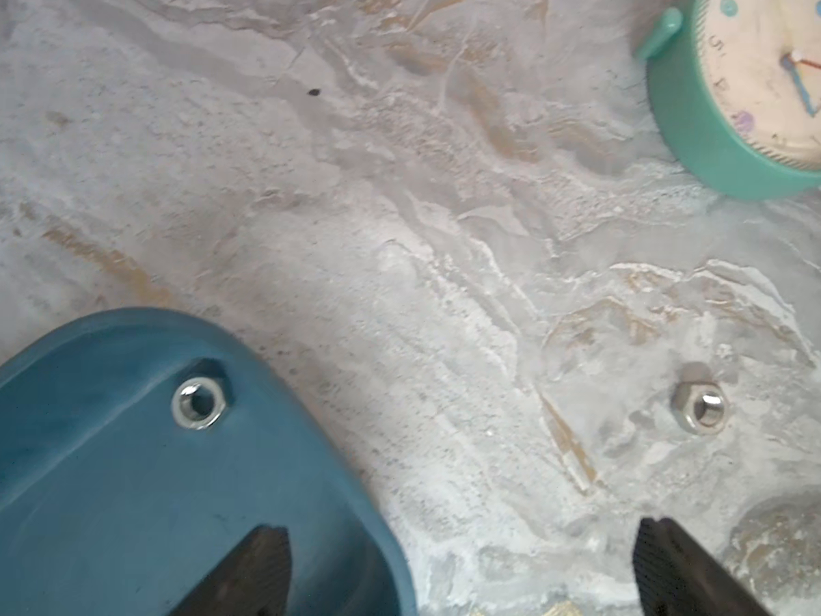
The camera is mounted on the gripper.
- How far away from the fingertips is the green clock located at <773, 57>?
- 26.0 centimeters.
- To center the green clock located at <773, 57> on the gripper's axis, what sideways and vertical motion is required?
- Right: 15.8 centimeters, then up: 7.6 centimeters.
